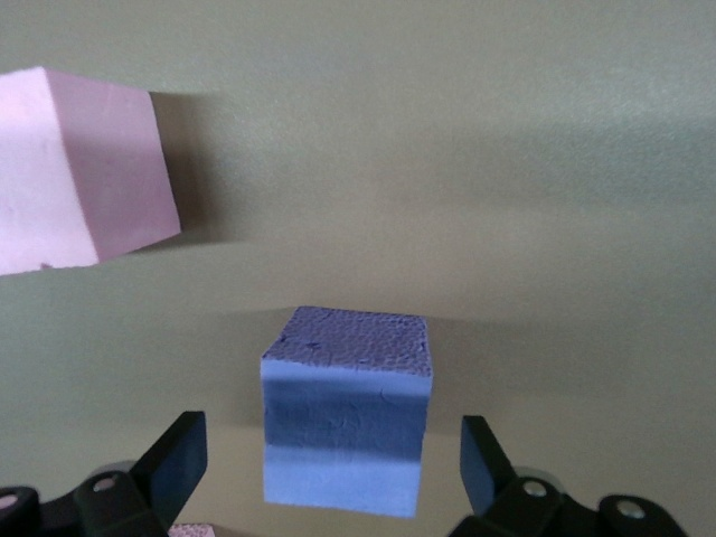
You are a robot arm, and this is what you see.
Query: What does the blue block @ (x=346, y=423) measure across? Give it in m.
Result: 0.059 meters
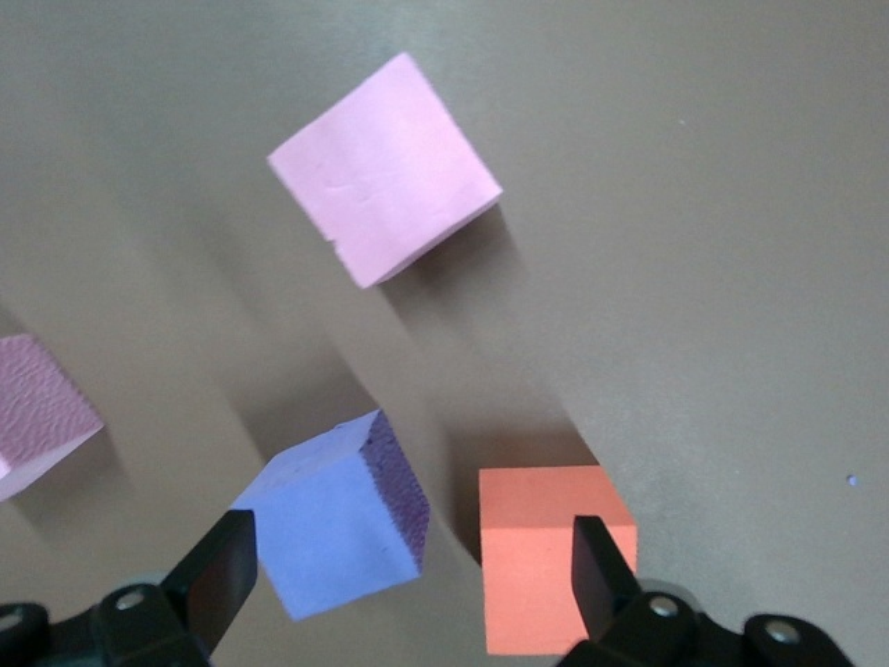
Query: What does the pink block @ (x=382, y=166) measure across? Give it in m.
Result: 0.063 meters
